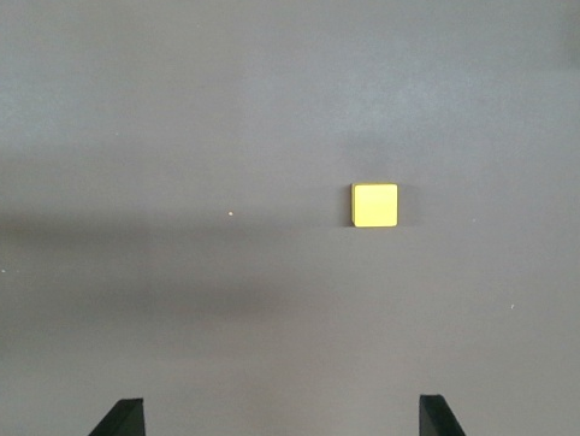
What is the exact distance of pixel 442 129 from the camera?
57.3 cm

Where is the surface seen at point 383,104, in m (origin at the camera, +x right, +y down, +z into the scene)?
(0.115, -0.140, 0.573)

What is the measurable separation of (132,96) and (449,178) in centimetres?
40.7

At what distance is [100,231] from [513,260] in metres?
0.539

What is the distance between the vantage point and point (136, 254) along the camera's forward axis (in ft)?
2.025

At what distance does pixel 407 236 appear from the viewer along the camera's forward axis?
594mm

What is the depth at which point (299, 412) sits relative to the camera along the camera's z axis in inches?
25.07

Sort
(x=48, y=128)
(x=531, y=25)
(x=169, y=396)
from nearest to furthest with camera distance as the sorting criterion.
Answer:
(x=531, y=25)
(x=48, y=128)
(x=169, y=396)

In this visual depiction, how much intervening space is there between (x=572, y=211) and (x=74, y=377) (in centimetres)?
70.3

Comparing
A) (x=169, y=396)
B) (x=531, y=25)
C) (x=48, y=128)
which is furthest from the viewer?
(x=169, y=396)

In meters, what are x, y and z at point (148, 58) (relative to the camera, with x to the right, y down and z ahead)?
(-0.171, -0.194, 0.581)

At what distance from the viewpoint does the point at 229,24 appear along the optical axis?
0.571 meters

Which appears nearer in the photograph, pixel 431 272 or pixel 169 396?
pixel 431 272

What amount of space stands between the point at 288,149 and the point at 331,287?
18.6 centimetres

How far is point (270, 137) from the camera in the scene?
587 millimetres

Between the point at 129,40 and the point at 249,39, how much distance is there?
0.146 meters

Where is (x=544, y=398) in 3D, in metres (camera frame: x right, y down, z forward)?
(0.352, 0.249, 0.614)

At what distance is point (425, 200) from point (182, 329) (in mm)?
363

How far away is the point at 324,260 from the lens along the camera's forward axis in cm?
60.5

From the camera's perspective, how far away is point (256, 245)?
1.991 ft

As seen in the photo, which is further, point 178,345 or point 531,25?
point 178,345

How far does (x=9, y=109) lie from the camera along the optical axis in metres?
0.599

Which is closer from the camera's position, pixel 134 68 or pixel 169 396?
pixel 134 68
